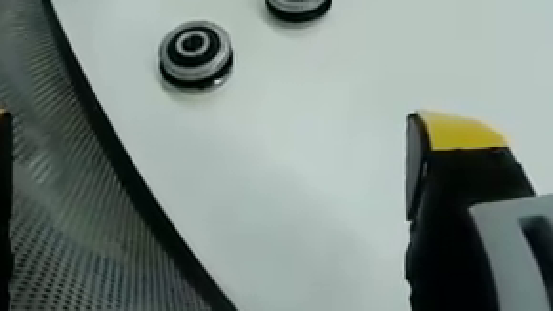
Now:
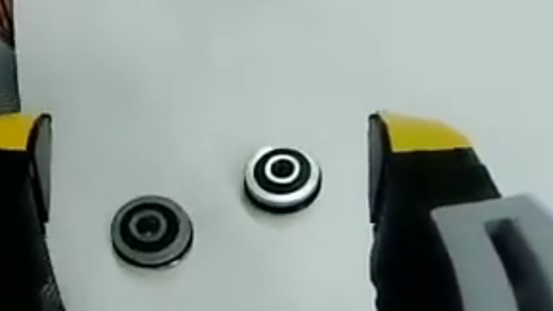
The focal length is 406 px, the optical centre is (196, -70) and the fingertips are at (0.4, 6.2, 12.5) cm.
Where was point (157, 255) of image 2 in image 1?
[205, 68]
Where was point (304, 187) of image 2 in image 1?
out of view
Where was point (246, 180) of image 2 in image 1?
out of view
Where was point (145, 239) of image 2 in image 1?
[192, 55]
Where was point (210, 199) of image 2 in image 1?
[238, 22]
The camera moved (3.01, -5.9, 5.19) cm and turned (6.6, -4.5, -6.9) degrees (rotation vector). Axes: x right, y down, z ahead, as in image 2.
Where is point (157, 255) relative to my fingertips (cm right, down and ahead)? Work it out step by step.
Same point in image 1: (205, 68)
Lens distortion: too large to triangulate
Depth ≈ 15.1 cm
Right of the camera ≈ -1.9 cm
Down from the camera ≈ 15.9 cm
Offset = (right, down, depth) - fingertips = (-1.9, 15.9, 15.1) - (0.4, 6.2, 12.5) = (-2.3, 9.7, 2.6) cm
Would closing now pinch that exact spot? no
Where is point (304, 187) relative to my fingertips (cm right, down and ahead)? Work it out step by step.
Same point in image 1: out of view, so can't triangulate
Depth ≈ 17.6 cm
Right of the camera ≈ 5.6 cm
Down from the camera ≈ 13.4 cm
Offset = (right, down, depth) - fingertips = (5.6, 13.4, 17.6) - (0.4, 6.2, 12.5) = (5.2, 7.2, 5.1) cm
Would closing now pinch that exact spot? no
